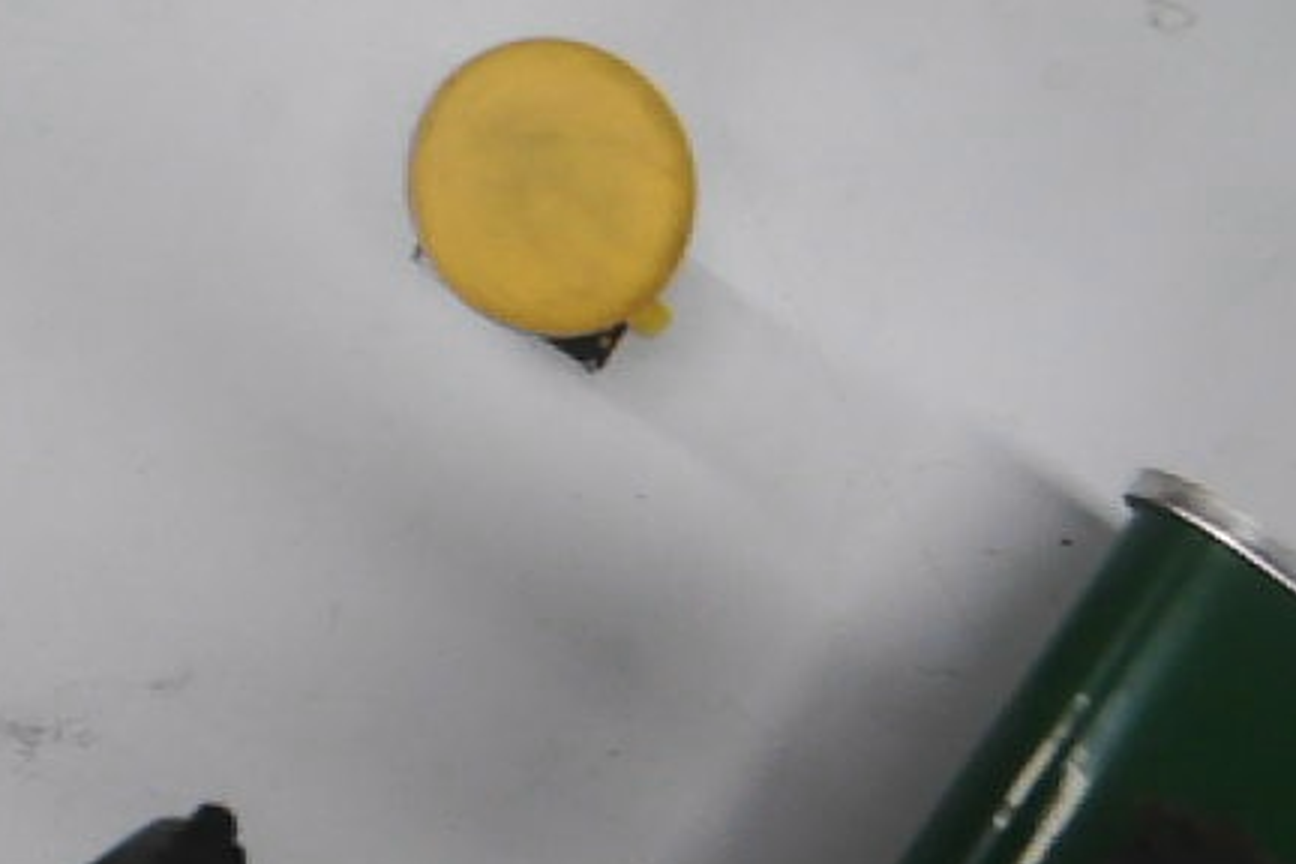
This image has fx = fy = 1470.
width of the yellow button @ 553,184? Answer in cm.
3.8
What distance is the yellow button @ 553,184 from the camera at? Answer in cm.
19.5
